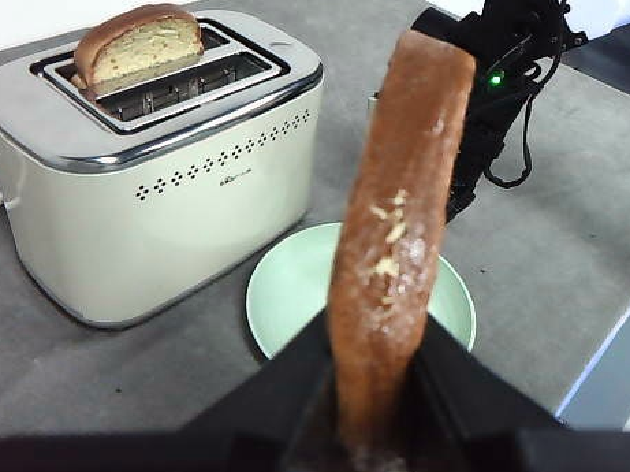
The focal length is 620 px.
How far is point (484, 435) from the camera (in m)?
0.073
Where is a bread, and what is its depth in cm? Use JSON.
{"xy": [392, 255], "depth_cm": 9.4}
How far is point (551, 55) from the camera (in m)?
0.483
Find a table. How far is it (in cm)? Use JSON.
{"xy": [581, 173], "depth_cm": 79.1}
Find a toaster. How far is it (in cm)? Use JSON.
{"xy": [145, 188], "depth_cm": 42.1}
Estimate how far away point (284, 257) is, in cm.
57.2
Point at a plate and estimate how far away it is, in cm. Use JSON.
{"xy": [283, 293], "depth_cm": 55.1}
